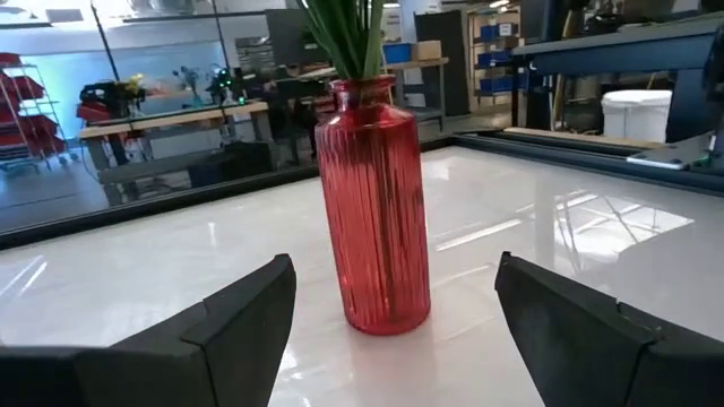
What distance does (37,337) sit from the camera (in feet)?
0.77

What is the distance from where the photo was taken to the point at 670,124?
1.944ft

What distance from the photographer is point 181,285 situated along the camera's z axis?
10.96 inches

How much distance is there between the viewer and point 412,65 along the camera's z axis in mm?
3851

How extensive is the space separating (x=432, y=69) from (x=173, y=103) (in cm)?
274.1

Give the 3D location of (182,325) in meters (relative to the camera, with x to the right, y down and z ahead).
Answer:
(-0.033, 0.021, 0.065)

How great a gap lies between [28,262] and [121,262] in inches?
4.42

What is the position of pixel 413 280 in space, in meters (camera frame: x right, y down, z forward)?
(0.025, 0.039, 0.193)

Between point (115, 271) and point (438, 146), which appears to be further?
point (438, 146)

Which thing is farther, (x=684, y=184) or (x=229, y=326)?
(x=684, y=184)

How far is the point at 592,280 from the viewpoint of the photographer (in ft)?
0.73

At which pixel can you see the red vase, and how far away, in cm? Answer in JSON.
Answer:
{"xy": [373, 215], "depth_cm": 17.7}

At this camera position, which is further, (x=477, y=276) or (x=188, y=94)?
(x=188, y=94)

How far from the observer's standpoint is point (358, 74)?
168 millimetres

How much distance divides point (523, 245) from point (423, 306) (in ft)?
0.37

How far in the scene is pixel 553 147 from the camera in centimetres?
47.1

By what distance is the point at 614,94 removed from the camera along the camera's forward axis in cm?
255.4

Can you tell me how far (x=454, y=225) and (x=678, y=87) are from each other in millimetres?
524
